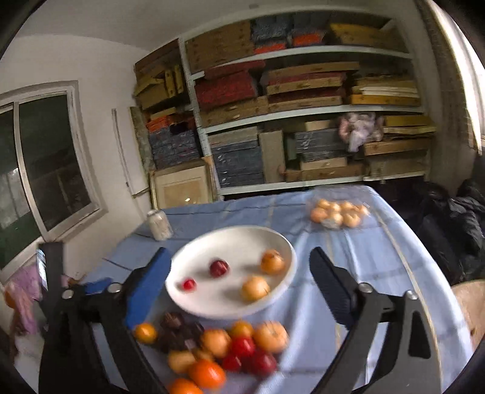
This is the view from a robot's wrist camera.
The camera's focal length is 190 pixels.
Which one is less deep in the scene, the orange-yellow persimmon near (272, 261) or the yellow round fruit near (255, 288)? The yellow round fruit is closer.
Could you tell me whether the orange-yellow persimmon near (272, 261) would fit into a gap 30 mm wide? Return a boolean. false
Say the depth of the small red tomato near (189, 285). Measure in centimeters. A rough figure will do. Close to 31 cm.
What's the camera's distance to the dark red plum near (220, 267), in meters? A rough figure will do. About 0.33 m.
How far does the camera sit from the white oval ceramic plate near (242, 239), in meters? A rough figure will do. Around 0.44 m.
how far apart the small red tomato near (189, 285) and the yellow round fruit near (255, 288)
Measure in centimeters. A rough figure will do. Straight line: 13 cm.
